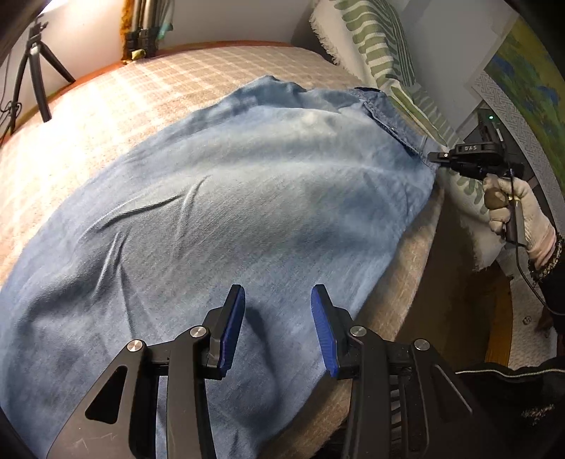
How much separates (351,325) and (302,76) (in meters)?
0.398

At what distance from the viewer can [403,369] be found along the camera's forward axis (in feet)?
0.198

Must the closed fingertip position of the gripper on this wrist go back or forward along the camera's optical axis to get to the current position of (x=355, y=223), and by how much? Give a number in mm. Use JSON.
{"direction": "forward", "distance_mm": 33}

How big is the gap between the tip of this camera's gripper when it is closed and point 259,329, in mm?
28

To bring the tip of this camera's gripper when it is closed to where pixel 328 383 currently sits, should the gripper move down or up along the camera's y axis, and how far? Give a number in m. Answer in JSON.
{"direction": "down", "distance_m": 0.060}

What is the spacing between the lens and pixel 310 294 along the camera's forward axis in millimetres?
132

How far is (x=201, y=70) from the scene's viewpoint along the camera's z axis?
0.244 meters

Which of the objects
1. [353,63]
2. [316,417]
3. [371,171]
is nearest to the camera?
[316,417]

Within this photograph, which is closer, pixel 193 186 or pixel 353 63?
pixel 193 186

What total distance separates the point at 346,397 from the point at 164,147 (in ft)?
0.752

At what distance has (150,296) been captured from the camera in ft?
0.344

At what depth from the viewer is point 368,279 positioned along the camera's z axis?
0.486 ft

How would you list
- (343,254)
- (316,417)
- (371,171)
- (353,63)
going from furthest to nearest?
(353,63), (371,171), (343,254), (316,417)

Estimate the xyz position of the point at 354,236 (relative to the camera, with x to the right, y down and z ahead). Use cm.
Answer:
(5.5, 0.2, 15.9)

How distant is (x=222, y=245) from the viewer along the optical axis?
12.6cm

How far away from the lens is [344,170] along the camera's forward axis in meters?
0.178

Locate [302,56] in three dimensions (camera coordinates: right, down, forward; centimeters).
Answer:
(5.2, -44.2, 41.2)

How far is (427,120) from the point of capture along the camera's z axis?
40.9 cm

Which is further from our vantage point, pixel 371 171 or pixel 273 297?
pixel 371 171

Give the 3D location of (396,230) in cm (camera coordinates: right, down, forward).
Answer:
(10.4, -0.4, 18.0)

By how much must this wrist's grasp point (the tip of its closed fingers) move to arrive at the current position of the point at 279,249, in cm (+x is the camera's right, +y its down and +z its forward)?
(-0.1, -2.5, 0.6)

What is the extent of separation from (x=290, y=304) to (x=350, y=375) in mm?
66

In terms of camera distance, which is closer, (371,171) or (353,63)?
(371,171)

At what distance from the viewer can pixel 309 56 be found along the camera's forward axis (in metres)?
0.432

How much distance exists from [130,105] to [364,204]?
0.272 metres

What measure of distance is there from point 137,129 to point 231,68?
0.665ft
